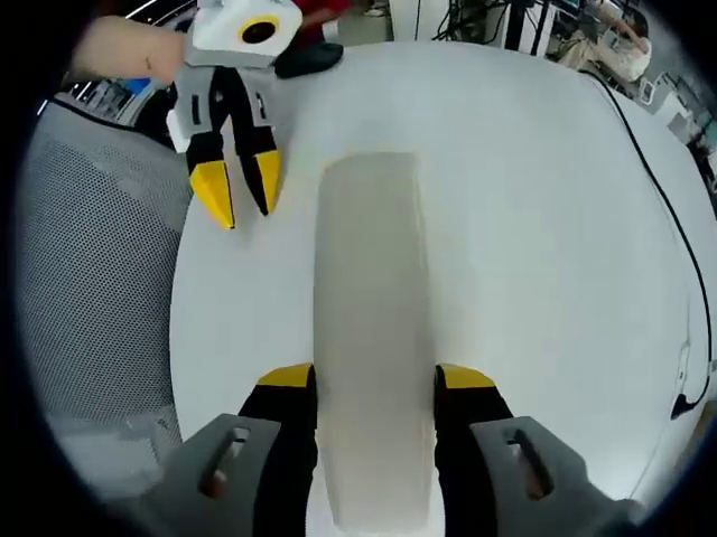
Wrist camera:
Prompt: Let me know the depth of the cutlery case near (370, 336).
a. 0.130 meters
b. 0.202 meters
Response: a

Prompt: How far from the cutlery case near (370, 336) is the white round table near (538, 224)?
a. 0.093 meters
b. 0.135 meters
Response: b

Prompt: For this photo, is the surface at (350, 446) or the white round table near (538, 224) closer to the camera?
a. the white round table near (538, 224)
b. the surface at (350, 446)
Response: b

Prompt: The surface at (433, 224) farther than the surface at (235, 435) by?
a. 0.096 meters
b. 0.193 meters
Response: a

